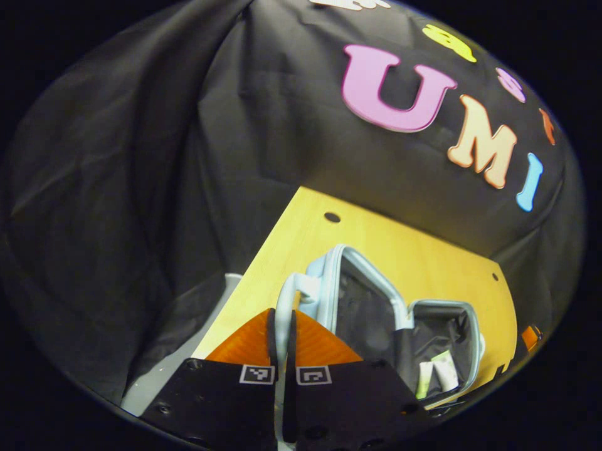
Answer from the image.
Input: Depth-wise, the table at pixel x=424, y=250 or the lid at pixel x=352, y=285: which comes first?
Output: the lid
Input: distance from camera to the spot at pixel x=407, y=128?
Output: 46.3 cm
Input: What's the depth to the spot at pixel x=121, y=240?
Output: 34.1 cm
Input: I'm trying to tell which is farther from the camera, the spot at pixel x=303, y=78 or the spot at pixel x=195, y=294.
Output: the spot at pixel x=195, y=294
